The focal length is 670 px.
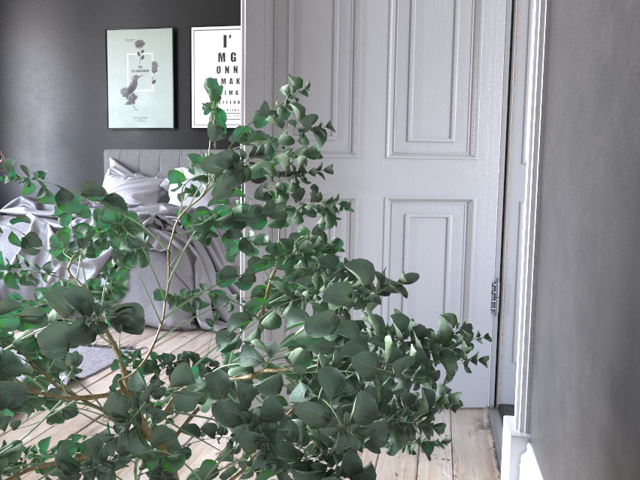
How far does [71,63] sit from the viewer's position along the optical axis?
292 inches

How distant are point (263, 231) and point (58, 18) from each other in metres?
5.91

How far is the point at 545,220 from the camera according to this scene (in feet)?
5.04

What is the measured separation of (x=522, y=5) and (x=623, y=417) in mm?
2271

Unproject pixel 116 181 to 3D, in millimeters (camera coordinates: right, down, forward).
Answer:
(-2062, -592, 6741)

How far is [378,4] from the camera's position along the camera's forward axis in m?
2.68

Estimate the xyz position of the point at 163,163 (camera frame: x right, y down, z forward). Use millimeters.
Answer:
(-1679, -819, 7139)

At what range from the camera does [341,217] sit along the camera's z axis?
2761mm

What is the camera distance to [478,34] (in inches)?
108

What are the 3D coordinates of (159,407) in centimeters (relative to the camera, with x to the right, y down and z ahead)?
(-26, 27, 108)

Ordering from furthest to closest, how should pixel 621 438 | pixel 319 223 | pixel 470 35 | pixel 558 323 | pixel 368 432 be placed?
pixel 470 35
pixel 558 323
pixel 319 223
pixel 621 438
pixel 368 432

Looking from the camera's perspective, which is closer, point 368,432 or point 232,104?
point 368,432

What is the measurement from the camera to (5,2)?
7489 mm

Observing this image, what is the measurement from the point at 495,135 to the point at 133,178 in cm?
479

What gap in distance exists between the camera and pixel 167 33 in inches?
281

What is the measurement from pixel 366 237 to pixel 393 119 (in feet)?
1.62

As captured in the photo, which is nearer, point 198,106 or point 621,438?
point 621,438

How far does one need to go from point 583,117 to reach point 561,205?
232mm

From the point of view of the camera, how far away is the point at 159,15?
7193 millimetres

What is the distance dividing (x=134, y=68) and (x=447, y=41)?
5264 millimetres

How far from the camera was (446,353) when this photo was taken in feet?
2.24

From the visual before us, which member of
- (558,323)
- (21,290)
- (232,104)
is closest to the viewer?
(558,323)

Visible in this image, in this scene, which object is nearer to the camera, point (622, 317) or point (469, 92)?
point (622, 317)
